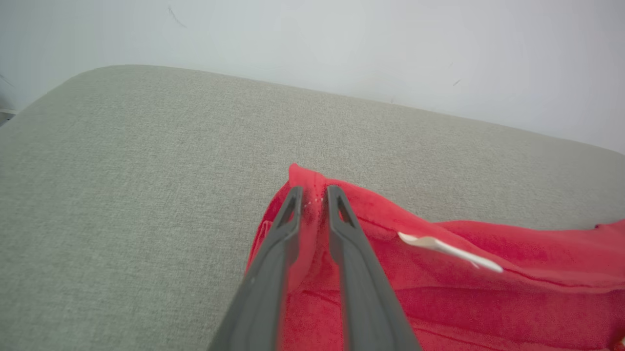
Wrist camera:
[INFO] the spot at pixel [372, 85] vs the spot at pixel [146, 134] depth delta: 279 mm
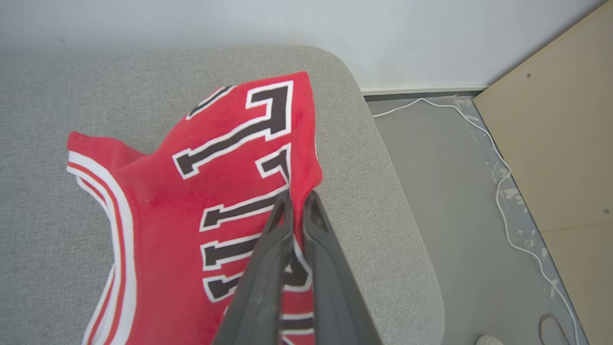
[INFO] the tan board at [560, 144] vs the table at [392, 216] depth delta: 443 mm
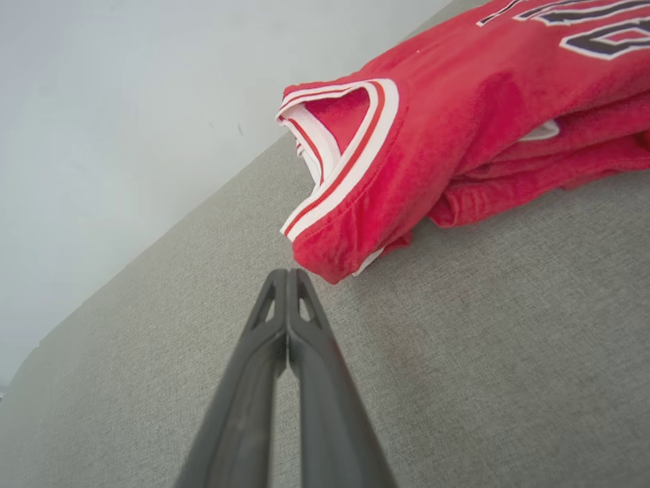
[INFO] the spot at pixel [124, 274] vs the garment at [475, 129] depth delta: 311 mm
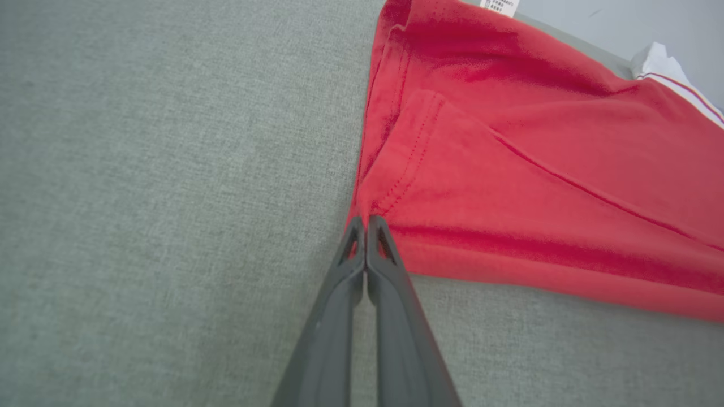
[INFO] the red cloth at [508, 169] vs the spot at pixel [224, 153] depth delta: 23 mm
